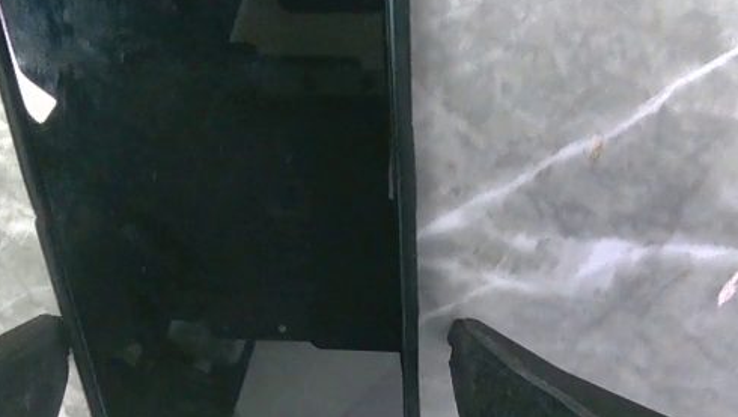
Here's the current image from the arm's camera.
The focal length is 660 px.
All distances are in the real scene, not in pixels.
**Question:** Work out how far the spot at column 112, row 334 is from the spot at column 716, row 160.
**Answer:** About 0.132 m.

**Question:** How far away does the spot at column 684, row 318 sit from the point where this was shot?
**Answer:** About 0.158 m.

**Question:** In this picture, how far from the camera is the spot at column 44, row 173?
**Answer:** About 0.123 m.

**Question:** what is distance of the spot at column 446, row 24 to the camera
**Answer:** About 0.130 m.

